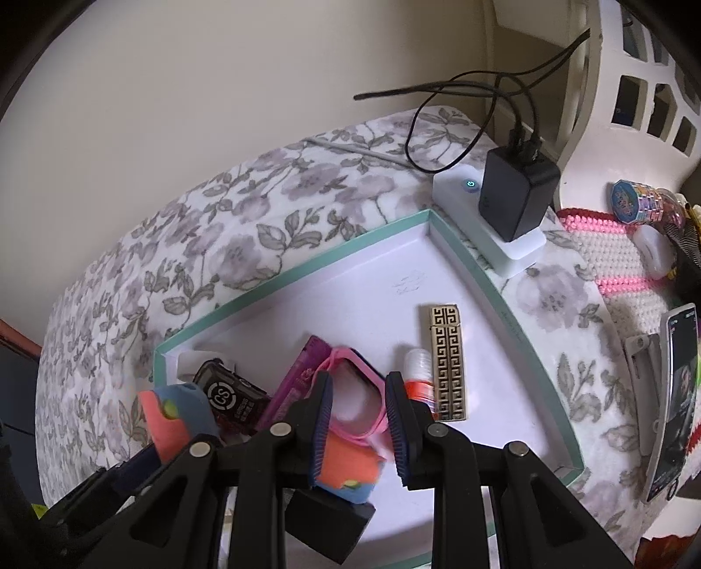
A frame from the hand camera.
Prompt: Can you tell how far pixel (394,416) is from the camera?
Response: 9.7 centimeters

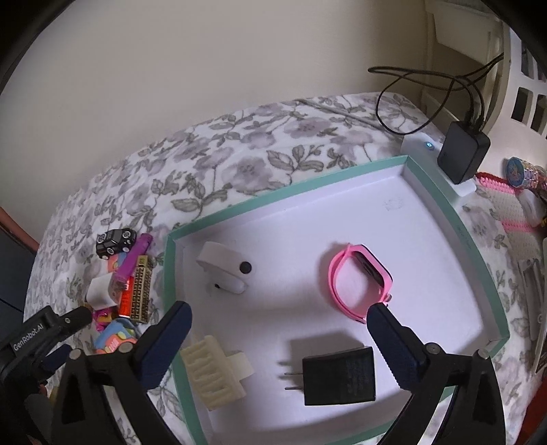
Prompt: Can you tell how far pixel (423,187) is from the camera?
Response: 19.1 centimeters

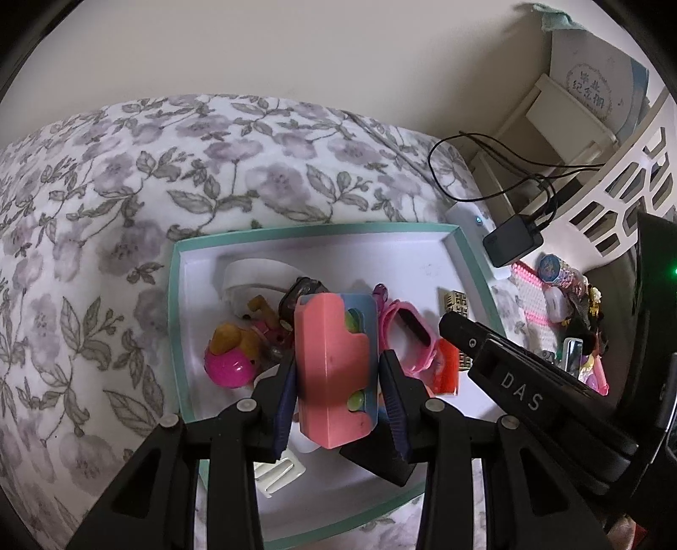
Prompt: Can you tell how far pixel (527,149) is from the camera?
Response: 40.5 centimeters

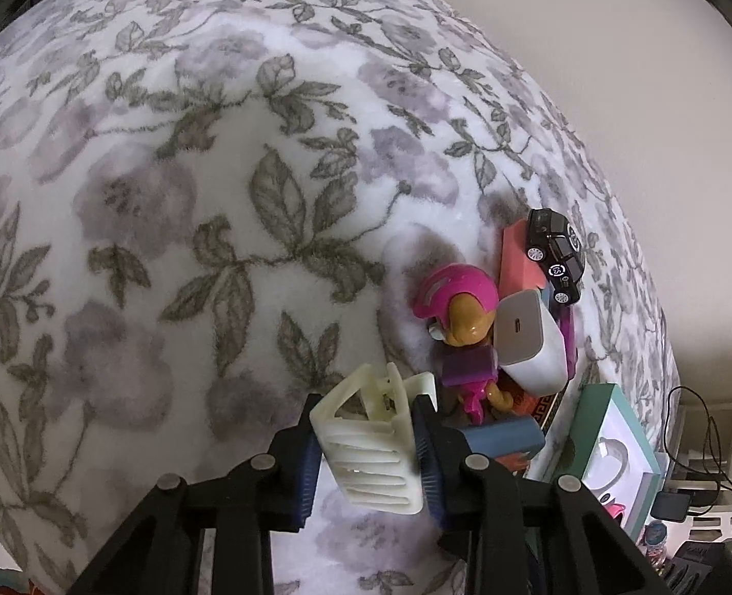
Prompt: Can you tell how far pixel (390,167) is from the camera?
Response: 17.5 centimeters

